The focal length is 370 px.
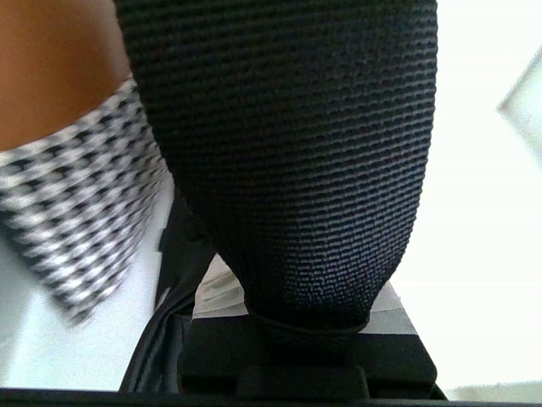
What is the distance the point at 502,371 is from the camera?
1.253 ft

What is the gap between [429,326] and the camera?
404mm

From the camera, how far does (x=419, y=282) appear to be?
444 millimetres

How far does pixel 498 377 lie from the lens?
0.376 m
